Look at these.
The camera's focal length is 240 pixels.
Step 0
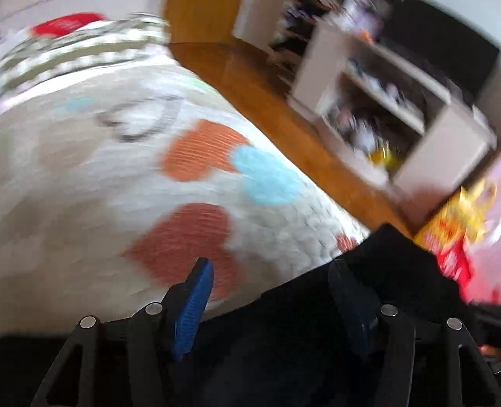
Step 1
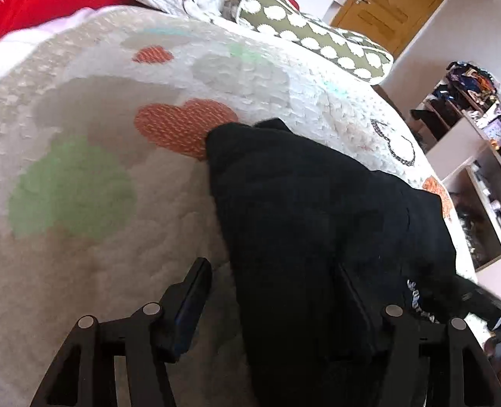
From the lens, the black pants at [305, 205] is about 0.122 metres away.
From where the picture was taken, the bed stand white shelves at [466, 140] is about 0.995 metres away.
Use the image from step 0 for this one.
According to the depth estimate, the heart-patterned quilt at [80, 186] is 0.203 metres from the camera.
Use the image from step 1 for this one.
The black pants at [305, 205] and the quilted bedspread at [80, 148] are 0.159 metres apart.
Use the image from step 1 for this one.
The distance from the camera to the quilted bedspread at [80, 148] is 0.137 metres.
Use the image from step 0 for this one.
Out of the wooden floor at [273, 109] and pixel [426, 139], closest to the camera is pixel [426, 139].
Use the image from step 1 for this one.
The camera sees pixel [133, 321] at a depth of 0.068 metres.
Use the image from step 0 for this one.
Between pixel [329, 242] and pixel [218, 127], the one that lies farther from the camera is pixel [218, 127].
